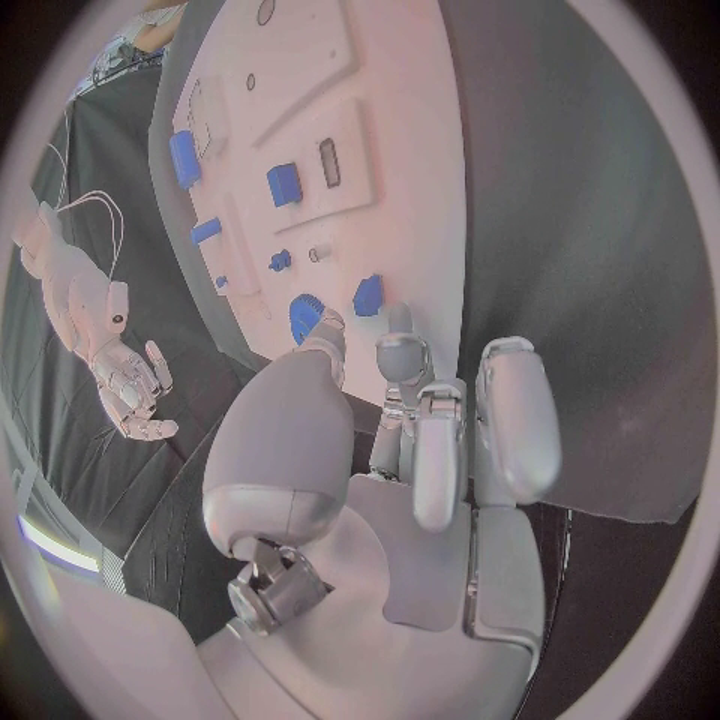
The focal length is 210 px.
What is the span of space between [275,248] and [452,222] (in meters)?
0.17

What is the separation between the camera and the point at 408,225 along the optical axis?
0.350ft

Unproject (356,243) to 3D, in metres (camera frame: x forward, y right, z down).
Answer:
(0.133, -0.005, -0.066)

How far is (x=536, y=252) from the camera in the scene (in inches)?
3.08

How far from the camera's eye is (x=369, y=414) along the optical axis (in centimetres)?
25.5

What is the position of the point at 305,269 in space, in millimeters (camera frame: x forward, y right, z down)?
(176, -54, -69)

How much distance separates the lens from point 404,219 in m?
0.11

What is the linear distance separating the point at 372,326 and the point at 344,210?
7.6cm

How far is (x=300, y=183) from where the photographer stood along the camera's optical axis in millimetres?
120

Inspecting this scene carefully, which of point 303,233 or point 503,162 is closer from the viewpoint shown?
point 503,162

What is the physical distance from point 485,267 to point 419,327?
5.6 centimetres

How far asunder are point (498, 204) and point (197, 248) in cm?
49.8

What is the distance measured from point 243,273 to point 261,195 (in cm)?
9.7

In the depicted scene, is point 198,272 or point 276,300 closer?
point 276,300

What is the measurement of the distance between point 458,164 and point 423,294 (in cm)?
6.6

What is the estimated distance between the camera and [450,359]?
13.6 centimetres

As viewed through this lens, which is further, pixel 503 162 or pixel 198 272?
pixel 198 272

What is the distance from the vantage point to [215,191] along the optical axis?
0.603 feet

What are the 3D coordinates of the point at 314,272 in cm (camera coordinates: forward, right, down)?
(17.2, -4.4, -6.4)

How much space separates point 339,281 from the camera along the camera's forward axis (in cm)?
16.1

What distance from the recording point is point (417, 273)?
0.12 metres

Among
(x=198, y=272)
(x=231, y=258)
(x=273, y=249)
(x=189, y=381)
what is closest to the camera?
(x=273, y=249)

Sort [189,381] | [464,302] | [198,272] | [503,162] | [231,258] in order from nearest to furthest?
[503,162] → [464,302] → [231,258] → [198,272] → [189,381]
